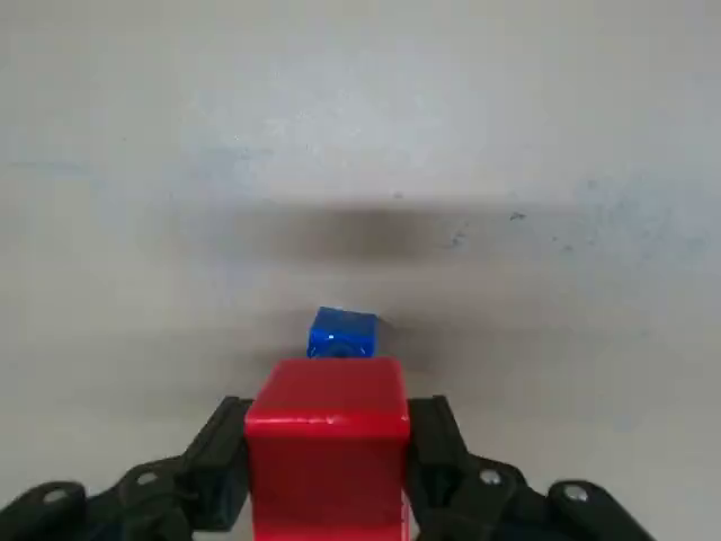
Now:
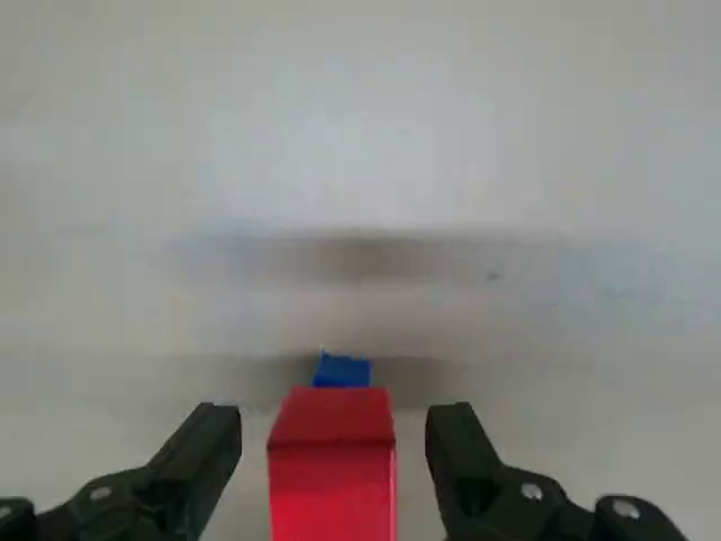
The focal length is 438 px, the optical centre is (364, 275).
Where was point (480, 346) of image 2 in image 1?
[504, 297]
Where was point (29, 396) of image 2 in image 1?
out of view
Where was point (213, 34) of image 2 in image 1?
out of view
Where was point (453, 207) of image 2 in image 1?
[475, 132]
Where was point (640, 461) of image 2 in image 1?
[681, 428]
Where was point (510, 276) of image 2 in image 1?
[541, 215]
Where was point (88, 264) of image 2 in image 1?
[46, 202]
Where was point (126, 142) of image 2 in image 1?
[83, 52]
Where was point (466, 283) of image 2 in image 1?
[489, 223]
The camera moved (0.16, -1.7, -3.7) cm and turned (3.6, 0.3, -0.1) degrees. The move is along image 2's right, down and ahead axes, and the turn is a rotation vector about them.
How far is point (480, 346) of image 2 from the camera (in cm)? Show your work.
Same point in image 1: (504, 297)
Lens distortion: small
Without the rotation = (504, 297) rotated by (-3.6, -0.3, 0.1) degrees = (502, 325)
Parallax in x = 502 - 480 = 22 px
Pixels from centre = 502 - 364 = 138 px
Depth = (focal length × move right - pixels from centre × move ahead) / parallax = (438 × 0.16 - 138 × (-3.7)) / 22 = (70.08 - (-510.6)) / 22 = 580.68 / 22 = 26.4 cm
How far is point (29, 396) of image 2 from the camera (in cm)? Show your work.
Same point in image 1: out of view, so can't triangulate
Depth ≈ 27.1 cm
